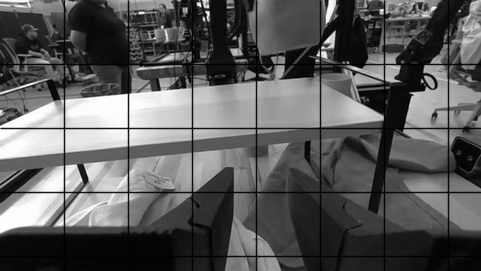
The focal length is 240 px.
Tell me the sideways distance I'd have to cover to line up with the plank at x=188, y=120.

left by 6.6 cm

